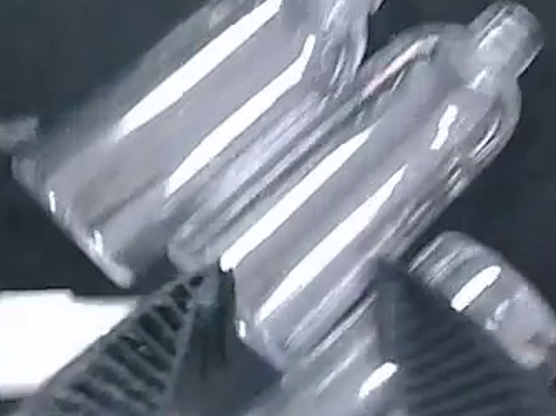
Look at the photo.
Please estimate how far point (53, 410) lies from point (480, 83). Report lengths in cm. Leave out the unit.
14
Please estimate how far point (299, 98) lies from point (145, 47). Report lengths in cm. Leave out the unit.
7
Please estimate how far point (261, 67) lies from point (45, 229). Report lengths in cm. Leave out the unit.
8
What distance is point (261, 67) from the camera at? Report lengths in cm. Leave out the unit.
18
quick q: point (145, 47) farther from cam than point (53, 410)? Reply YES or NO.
YES
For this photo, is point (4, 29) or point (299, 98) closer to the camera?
point (299, 98)
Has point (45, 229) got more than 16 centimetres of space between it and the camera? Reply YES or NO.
YES
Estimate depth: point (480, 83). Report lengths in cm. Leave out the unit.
19
